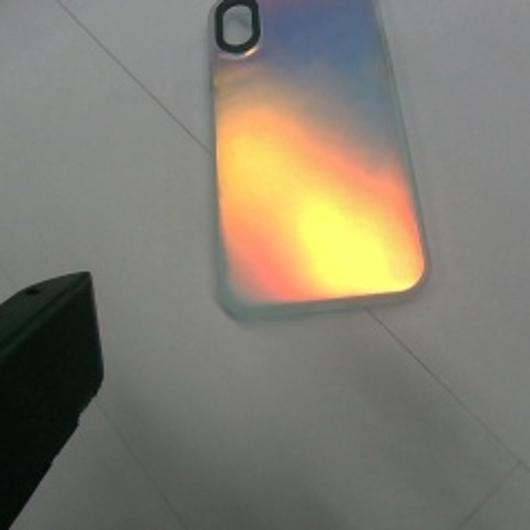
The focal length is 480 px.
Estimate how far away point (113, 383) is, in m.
0.17
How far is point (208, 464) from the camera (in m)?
0.16
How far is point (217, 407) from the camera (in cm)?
16.4
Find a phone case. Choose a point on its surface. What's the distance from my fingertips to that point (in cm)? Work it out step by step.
Where the fingertips would meet: at (328, 292), depth ~ 11.2 cm
Phone case: at (321, 237), depth ~ 17.8 cm
Forward = object depth - fingertip depth = 17.8 - 11.2 = 6.6 cm
Right of the fingertips ~ 0.3 cm
Down from the fingertips ~ -1.7 cm
Total distance = sqrt(forward**2 + right**2 + down**2) = sqrt(6.6**2 + 0.3**2 + (-1.7)**2) = 6.8 cm
